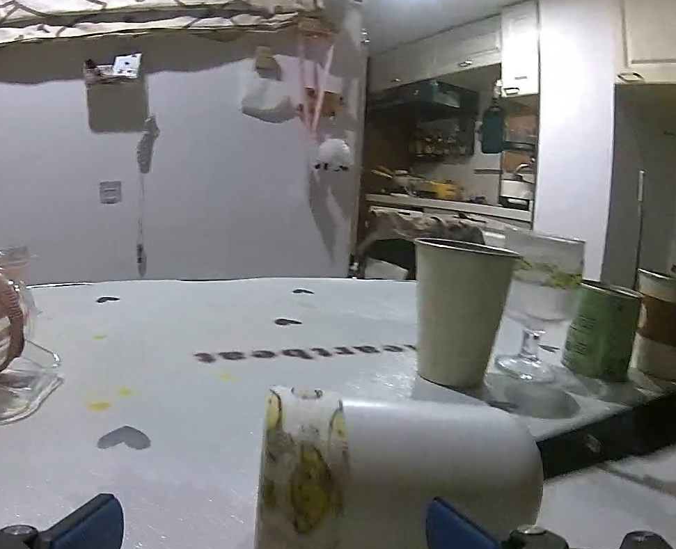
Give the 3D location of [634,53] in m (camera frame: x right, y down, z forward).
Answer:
(1.153, -0.910, 1.658)

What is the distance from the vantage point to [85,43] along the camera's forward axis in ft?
3.697

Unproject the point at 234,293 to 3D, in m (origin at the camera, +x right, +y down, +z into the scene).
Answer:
(-0.133, 0.024, 0.662)

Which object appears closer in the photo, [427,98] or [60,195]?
[60,195]

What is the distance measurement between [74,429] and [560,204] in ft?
7.252

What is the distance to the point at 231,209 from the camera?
1363 millimetres

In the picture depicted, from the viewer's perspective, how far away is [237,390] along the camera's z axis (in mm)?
344

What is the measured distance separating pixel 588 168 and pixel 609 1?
2.438ft

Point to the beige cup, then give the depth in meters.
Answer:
(462, 312), 0.377 meters

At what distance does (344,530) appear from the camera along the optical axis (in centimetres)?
14.8

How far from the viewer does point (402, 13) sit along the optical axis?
2746mm

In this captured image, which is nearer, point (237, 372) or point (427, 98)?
point (237, 372)

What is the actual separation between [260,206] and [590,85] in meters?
1.507

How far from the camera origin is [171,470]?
0.751 feet

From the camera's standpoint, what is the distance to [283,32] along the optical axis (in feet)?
4.337

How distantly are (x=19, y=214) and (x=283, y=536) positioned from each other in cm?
127.9

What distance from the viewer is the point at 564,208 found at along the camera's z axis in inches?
82.34

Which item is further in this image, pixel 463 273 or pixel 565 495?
pixel 463 273
